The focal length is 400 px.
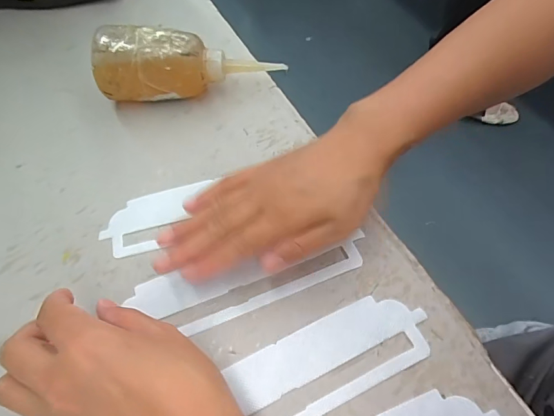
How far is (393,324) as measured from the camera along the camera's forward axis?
0.272 meters

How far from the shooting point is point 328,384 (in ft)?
0.844

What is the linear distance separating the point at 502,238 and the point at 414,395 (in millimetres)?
1121

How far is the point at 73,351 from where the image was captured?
193 mm

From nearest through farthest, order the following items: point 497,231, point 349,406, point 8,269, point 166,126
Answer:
point 349,406 < point 8,269 < point 166,126 < point 497,231

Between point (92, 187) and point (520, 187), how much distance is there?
1.246 m

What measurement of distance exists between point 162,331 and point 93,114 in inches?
9.98

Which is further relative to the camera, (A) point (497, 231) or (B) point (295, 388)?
(A) point (497, 231)

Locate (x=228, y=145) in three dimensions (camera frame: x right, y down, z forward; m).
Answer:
(-0.044, -0.057, 0.364)

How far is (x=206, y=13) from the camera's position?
1.503 ft

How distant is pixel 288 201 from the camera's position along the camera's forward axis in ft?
0.862

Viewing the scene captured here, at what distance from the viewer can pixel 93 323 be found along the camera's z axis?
0.206 metres

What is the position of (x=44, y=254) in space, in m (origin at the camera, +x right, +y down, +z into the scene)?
(-0.187, 0.037, 0.320)

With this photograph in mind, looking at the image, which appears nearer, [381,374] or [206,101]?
[381,374]

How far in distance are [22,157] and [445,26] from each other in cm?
111.8

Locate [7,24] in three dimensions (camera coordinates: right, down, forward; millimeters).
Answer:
(-318, -216, 470)

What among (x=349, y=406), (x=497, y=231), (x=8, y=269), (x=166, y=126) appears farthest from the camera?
(x=497, y=231)

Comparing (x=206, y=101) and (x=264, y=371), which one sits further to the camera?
(x=206, y=101)

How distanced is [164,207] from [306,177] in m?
0.135

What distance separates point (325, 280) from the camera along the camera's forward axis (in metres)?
0.293

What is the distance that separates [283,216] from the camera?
0.262m

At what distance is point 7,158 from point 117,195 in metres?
0.122

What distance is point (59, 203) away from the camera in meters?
0.343
